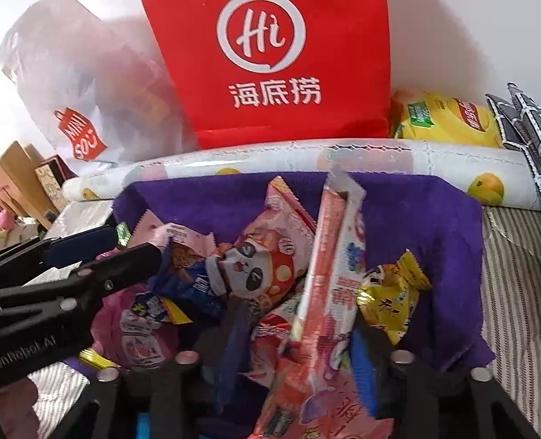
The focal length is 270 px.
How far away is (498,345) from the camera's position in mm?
127

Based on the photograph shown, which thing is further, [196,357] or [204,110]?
[204,110]

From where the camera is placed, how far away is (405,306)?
0.417 feet

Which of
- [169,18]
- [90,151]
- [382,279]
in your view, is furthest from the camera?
[90,151]

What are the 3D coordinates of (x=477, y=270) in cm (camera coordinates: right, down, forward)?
(14.4, 3.4, 14.9)

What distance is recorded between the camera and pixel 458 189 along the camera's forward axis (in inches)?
7.26

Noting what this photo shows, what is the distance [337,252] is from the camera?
0.104m

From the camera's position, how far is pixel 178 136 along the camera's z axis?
1.125 feet

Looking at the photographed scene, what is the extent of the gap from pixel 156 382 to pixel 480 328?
0.157m

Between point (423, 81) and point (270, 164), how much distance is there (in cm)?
23.7

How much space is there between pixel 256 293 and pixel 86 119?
0.316 meters

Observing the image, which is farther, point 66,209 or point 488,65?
point 66,209

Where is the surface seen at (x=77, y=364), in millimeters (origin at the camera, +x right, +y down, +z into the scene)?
(-154, 107, 151)

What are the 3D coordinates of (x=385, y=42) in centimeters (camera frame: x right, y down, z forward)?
(9.0, -14.9, 17.7)

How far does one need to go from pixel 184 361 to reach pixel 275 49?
0.803 ft

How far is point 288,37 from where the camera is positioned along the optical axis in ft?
0.663

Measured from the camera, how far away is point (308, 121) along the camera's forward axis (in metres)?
0.261

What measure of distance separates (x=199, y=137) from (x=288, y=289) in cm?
23.5

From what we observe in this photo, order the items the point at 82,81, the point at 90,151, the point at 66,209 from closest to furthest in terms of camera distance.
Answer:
the point at 82,81 → the point at 90,151 → the point at 66,209

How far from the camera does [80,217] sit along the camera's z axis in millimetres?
358

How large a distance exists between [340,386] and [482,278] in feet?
0.520

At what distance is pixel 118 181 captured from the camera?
316mm
